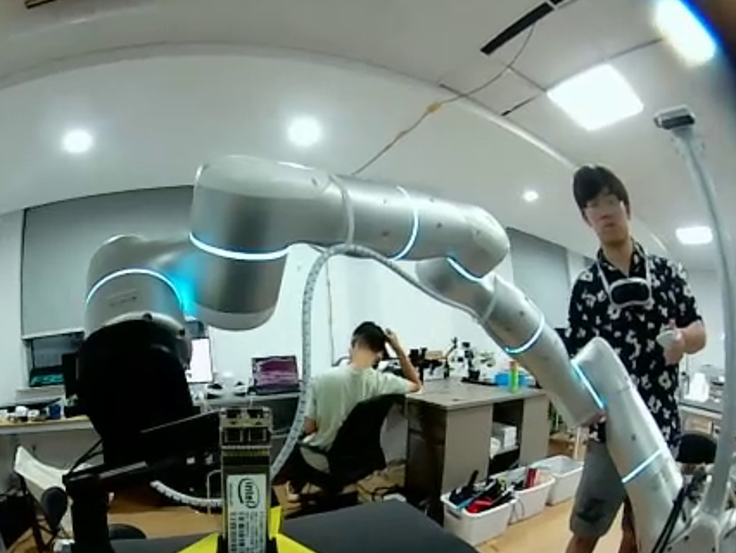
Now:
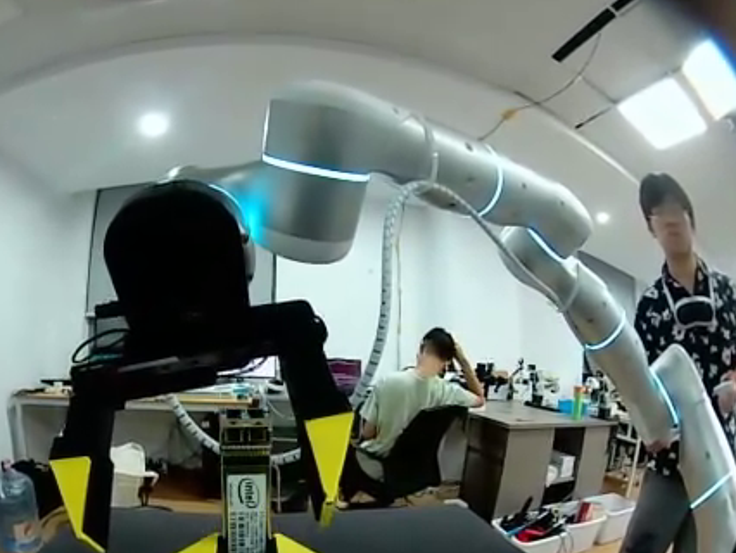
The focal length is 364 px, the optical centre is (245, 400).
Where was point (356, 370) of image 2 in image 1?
[291, 368]
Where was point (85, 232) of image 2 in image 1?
[14, 252]
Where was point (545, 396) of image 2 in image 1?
[481, 371]
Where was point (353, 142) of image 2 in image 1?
[273, 222]
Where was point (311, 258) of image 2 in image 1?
[238, 326]
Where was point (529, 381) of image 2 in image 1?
[464, 358]
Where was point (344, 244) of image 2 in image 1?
[268, 311]
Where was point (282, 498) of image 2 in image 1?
hidden
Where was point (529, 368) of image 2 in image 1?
[463, 346]
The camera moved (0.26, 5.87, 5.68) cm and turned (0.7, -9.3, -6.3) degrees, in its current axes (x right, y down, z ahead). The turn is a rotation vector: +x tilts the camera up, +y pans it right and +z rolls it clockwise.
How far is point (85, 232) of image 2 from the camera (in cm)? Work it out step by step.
Same point in image 1: (14, 252)
Lens distortion: too large to triangulate
Depth ≈ 296.2 cm
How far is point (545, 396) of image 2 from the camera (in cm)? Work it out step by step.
Same point in image 1: (481, 371)
Lens distortion: too large to triangulate
Depth ≈ 218.7 cm
